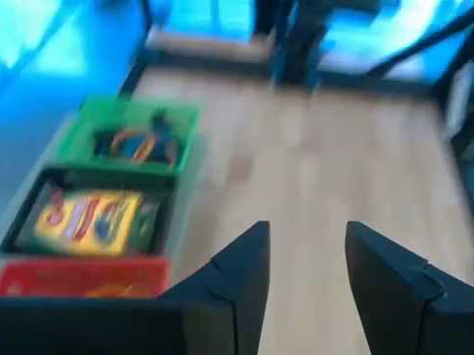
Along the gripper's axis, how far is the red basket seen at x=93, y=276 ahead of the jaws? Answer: 17.4 cm
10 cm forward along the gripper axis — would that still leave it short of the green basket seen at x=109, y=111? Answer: Yes
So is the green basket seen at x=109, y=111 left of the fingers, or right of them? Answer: Left
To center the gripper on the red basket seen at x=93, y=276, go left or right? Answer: Left
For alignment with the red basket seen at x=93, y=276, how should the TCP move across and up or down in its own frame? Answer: Left by 19.9 cm, then down by 14.7 cm
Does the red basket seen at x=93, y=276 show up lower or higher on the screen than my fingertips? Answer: Lower
